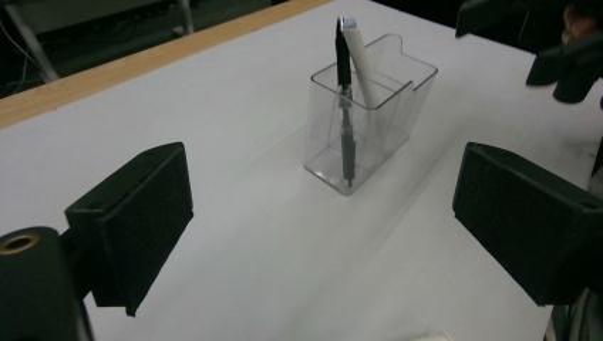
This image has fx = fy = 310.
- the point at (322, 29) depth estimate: 0.553 metres
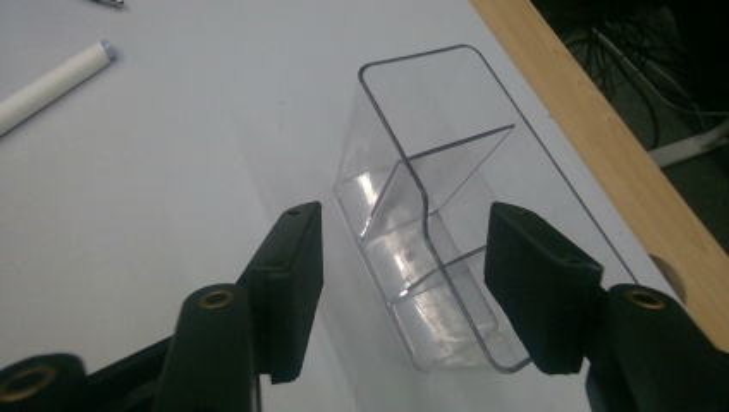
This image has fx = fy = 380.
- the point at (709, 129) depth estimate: 1.433 metres
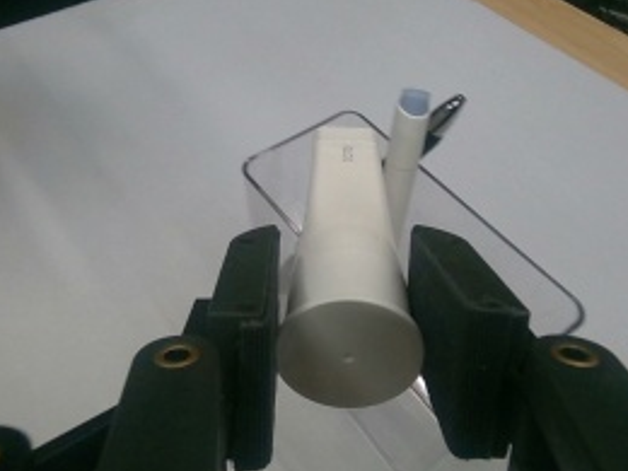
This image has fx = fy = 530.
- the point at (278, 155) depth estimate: 0.224 metres
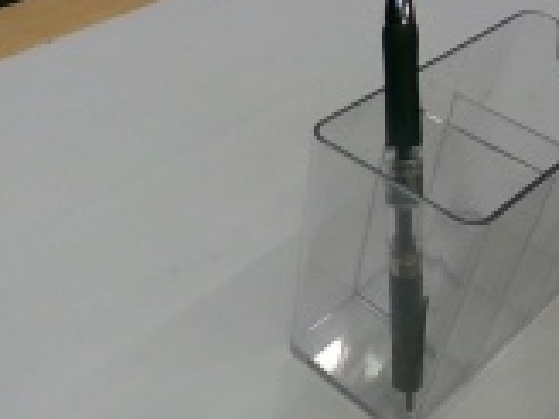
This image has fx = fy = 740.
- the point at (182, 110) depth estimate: 0.423 metres
